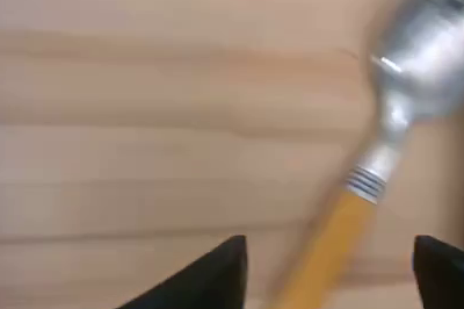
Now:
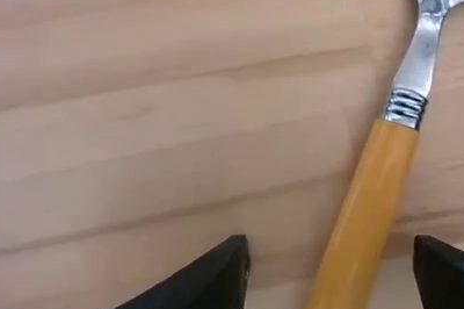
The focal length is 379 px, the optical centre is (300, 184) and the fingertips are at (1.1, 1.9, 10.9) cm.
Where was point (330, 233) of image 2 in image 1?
[291, 265]
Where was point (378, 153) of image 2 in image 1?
[344, 214]
